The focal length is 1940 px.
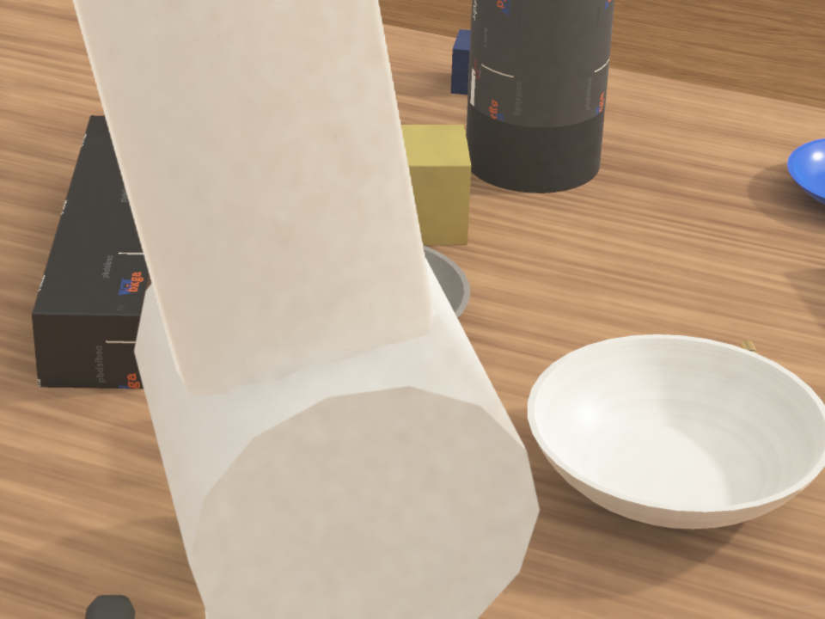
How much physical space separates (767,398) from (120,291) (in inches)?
11.62

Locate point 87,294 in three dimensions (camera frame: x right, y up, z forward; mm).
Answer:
(-148, 7, 881)

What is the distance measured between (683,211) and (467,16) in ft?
7.956

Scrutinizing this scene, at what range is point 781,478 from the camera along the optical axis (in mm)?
826

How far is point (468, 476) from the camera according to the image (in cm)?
55.1

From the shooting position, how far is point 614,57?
3.296 meters

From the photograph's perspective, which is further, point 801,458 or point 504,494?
point 801,458

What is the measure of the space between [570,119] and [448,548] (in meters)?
0.510

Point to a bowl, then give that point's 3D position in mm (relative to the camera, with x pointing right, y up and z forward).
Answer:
(678,429), at (119, -54, 867)

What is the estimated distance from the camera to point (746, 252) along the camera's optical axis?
1.010 metres

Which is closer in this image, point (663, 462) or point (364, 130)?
point (364, 130)

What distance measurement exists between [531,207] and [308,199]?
54.4 centimetres

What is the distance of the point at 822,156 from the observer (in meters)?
1.085

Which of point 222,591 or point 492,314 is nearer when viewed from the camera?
point 222,591

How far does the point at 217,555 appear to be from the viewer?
54.3 centimetres

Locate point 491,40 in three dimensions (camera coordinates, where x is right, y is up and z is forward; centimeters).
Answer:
(4.1, 14.2, 102.4)

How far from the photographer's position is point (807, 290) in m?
0.979

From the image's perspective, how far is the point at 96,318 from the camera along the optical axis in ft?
2.849
